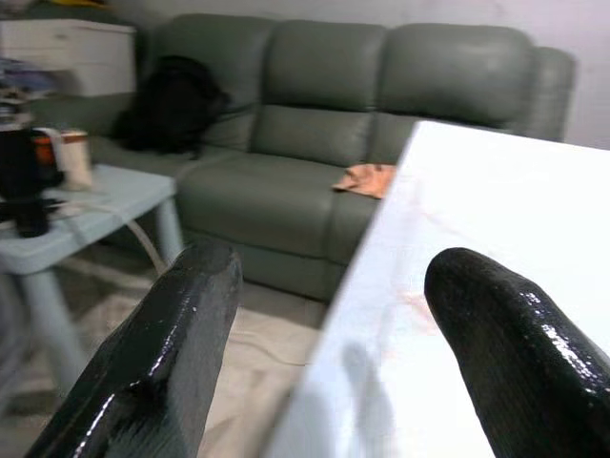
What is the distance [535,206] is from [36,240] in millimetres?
956

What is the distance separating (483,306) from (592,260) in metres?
0.337

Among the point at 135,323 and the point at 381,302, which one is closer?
the point at 135,323

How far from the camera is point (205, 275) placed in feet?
0.253

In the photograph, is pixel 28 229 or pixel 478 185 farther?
pixel 28 229

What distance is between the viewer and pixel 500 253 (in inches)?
13.30

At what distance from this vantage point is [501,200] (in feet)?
1.468

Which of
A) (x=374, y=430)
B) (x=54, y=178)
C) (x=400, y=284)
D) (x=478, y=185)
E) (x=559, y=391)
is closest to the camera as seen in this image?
(x=559, y=391)

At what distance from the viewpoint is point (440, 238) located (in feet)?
1.169

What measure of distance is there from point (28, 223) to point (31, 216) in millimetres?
19

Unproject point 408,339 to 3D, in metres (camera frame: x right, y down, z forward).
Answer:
(0.061, 0.067, 0.237)

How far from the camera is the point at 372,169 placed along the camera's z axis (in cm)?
127.4

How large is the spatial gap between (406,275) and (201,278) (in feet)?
0.798

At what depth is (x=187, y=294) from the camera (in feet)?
0.232

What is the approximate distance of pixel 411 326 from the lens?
247mm

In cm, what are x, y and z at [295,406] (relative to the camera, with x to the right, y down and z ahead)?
(-0.6, 8.7, 19.1)

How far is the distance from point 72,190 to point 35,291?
30.4 cm

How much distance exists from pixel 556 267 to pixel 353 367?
215 millimetres

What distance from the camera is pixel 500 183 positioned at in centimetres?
50.4

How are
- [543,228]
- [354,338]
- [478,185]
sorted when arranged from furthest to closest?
[478,185] → [543,228] → [354,338]

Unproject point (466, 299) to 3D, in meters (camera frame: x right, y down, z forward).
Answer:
(0.035, 0.015, 0.085)

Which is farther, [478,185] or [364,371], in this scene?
[478,185]

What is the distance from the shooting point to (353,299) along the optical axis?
26.9 centimetres
